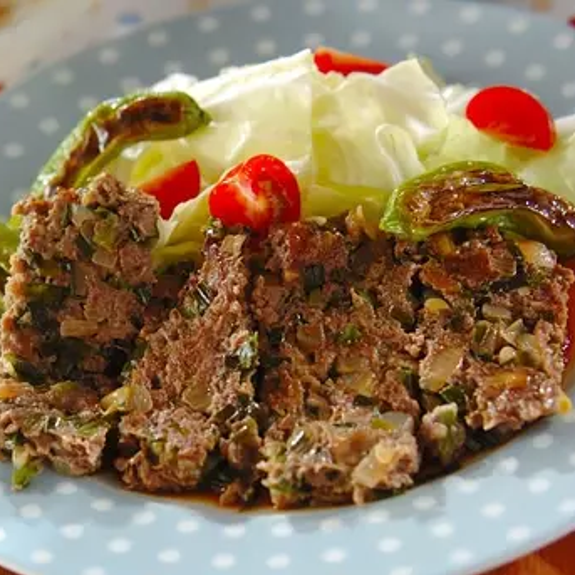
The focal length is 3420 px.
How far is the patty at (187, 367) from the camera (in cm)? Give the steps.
Endpoints: (222, 236), (186, 492)
Real size ≈ 6.5 cm
Size in the image = √((222 - 186)² + (492 - 236)²) = 259 px
Depth = focal length · real size / size in the image = 3420 · 6.5 / 259 = 85.8 cm
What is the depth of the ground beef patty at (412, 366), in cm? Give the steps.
Endpoints: (262, 372), (562, 370)
Real size ≈ 7.5 cm
Size in the image = √((562 - 262)² + (372 - 370)²) = 300 px
Depth = focal length · real size / size in the image = 3420 · 7.5 / 300 = 85.5 cm
